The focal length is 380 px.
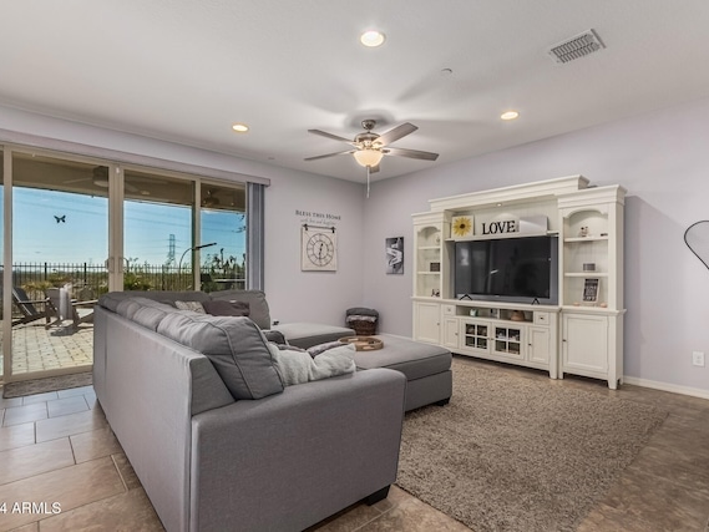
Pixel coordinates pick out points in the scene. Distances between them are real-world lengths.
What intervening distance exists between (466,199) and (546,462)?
10.7ft

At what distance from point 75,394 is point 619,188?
5.28 metres

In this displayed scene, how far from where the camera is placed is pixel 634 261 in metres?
3.65

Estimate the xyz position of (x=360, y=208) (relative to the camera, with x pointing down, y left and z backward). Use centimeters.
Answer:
(-99, -12, -659)

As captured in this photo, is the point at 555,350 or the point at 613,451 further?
the point at 555,350

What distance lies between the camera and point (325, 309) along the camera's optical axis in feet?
20.1

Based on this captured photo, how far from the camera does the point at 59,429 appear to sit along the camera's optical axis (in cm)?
271

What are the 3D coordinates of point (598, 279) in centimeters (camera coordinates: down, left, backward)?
(14, -251, -382)

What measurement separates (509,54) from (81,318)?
484cm

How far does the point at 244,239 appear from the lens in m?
5.35

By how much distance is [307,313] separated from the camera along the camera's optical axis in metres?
5.89

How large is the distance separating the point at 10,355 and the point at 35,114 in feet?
7.72

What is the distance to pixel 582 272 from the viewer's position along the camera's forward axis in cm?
385

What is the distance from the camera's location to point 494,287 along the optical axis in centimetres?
458

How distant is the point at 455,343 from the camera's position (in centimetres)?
477

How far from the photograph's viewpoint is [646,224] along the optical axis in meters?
3.57

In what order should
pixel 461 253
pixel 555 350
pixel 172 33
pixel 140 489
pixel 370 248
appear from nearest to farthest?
1. pixel 140 489
2. pixel 172 33
3. pixel 555 350
4. pixel 461 253
5. pixel 370 248

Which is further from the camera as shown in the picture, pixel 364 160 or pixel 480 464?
pixel 364 160

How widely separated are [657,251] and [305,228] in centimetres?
433

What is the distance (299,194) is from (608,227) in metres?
4.02

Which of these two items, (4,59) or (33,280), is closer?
(4,59)

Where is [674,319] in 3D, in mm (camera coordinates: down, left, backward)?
(496, -2969, -3413)

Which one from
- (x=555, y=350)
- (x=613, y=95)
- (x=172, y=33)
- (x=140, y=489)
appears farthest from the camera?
(x=555, y=350)
